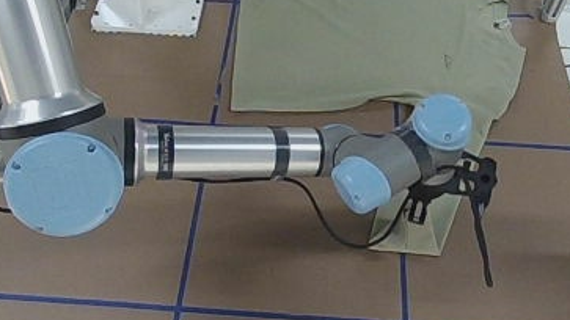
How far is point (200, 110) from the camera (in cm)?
127.7
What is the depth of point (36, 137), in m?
0.588
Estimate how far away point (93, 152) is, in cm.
59.6
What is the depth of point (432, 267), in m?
1.065
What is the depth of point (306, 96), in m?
1.296
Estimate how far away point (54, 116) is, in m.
0.591
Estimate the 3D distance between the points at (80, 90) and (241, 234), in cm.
54.3
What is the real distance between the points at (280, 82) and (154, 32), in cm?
34.4
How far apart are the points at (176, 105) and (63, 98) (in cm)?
67.9
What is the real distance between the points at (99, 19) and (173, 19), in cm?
18.1
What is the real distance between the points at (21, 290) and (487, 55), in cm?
111.0
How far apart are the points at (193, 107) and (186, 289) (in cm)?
42.1
